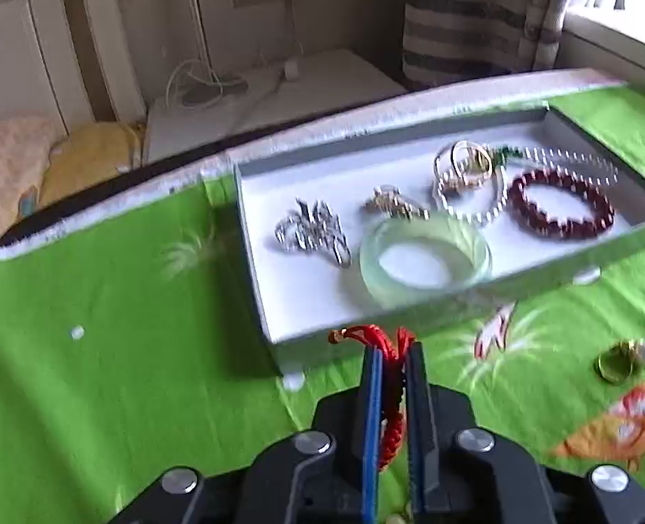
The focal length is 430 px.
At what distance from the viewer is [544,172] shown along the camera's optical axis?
30.3 cm

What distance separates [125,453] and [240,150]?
286 millimetres

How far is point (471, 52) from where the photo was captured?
735 mm

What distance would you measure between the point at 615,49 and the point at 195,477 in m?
0.701

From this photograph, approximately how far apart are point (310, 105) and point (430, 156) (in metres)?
0.484

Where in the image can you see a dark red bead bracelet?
(560, 212)

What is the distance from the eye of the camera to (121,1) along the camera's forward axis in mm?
758

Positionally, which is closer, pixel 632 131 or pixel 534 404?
pixel 534 404

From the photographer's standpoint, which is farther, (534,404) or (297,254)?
(297,254)

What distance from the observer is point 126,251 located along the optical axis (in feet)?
1.029

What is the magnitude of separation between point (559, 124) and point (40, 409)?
1.525 feet

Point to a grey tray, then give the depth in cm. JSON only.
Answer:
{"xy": [535, 282], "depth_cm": 22.6}

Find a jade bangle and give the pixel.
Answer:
(428, 261)

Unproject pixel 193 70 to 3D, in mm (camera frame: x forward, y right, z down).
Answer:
(883, -307, -428)

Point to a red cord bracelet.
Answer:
(393, 422)

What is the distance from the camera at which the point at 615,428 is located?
6.57 inches

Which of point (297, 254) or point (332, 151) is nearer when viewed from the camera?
point (297, 254)

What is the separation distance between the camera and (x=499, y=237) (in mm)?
272

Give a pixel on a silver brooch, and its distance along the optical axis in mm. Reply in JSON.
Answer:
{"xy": [312, 229], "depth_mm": 282}

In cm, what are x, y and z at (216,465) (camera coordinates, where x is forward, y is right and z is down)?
(19.1, -5.5, 9.9)

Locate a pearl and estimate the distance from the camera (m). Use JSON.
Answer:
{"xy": [622, 355], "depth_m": 0.193}

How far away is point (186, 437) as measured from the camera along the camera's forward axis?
7.97 inches

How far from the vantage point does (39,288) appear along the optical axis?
0.296 meters
